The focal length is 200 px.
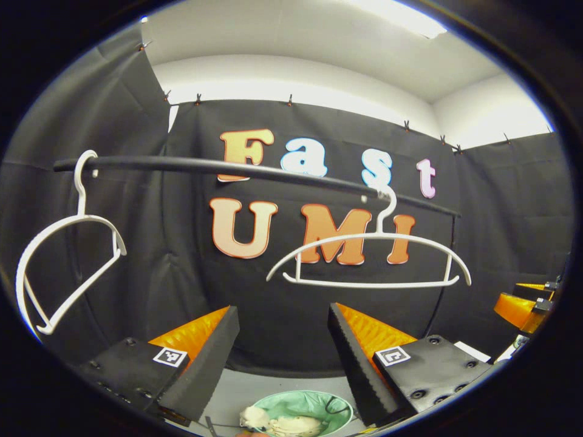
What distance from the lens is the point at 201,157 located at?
2.896 ft

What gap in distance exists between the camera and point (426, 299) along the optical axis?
0.75 metres

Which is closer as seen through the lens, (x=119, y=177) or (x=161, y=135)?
(x=119, y=177)

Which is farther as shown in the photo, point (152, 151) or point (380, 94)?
point (380, 94)

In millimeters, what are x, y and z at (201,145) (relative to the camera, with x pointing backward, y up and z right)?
(-881, 439, -471)

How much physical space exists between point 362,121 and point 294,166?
0.50 metres

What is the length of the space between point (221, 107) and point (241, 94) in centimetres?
15.7

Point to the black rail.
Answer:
(259, 170)

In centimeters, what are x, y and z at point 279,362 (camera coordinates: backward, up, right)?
(-88.3, -101.0, -5.9)

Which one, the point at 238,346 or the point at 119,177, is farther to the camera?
the point at 238,346

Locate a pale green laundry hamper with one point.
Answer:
(314,403)

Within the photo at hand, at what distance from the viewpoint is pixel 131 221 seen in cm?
61.8

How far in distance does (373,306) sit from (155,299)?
1.07 m

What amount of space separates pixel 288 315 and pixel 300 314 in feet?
0.21

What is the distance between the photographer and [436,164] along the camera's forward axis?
85.3cm

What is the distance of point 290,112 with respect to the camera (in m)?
0.90

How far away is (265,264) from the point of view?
87.8cm

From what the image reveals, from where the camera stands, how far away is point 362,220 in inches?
33.82

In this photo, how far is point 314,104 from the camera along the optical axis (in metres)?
0.95
